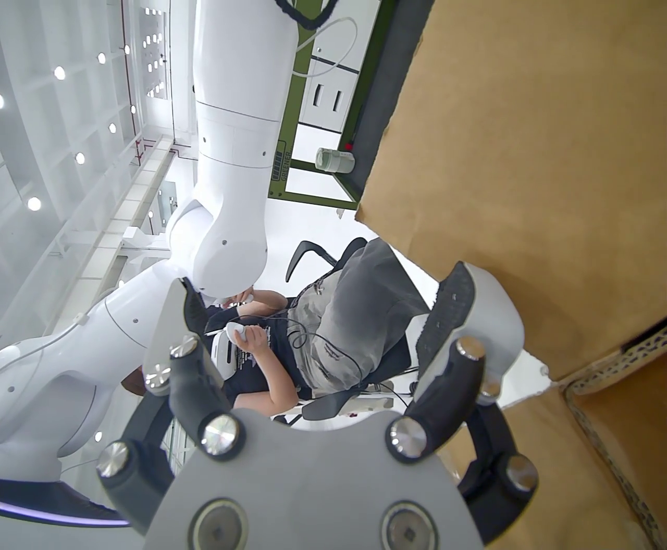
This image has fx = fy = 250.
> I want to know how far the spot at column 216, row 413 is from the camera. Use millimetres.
Looks like 63 millimetres.
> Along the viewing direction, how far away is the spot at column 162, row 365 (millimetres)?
The spot at column 162, row 365 sits about 79 millimetres away.
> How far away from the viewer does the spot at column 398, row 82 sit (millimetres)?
The camera is 666 millimetres from the spot at column 398, row 82.
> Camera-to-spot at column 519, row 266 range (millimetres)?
Depth: 92 millimetres.
